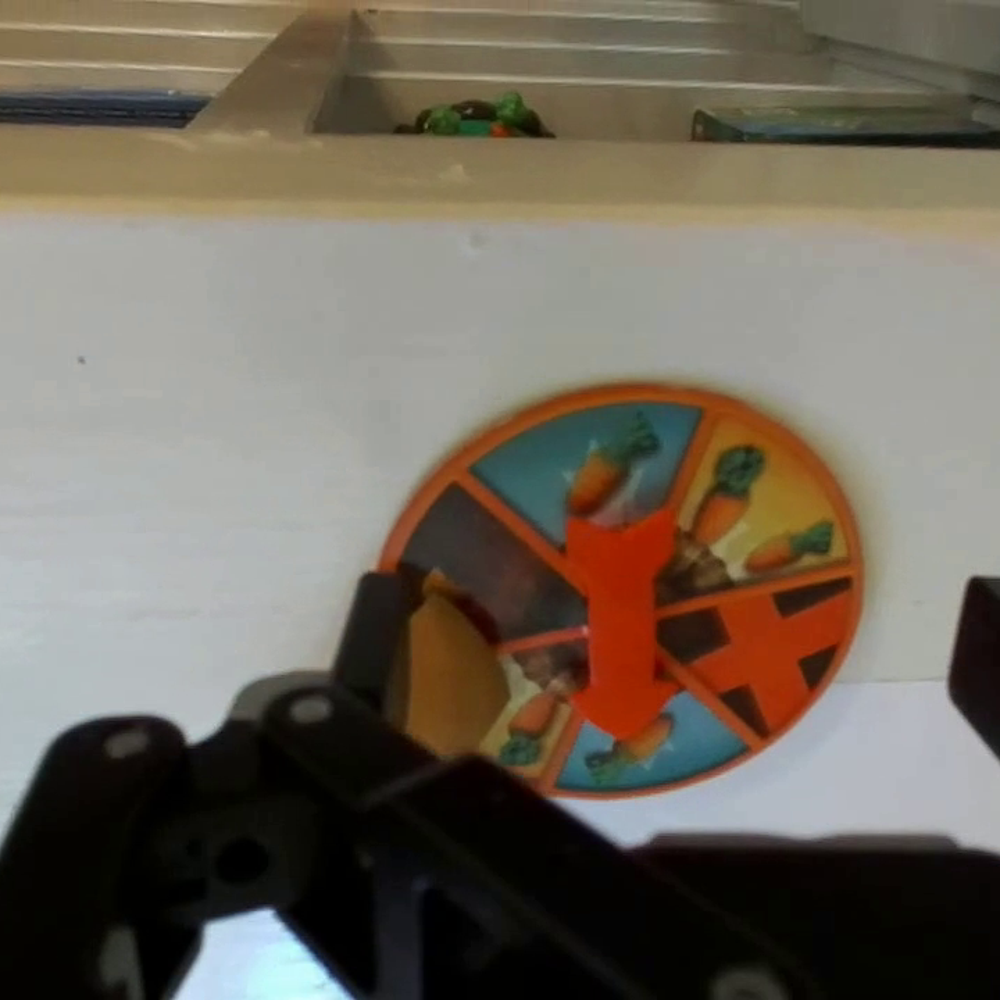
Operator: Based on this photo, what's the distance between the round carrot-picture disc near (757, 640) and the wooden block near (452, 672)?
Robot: around 6.4 cm
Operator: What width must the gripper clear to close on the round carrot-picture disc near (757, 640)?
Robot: around 7.2 cm
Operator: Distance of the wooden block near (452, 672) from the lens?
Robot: around 19.0 cm
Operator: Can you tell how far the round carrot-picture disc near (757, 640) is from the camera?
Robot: around 20.8 cm
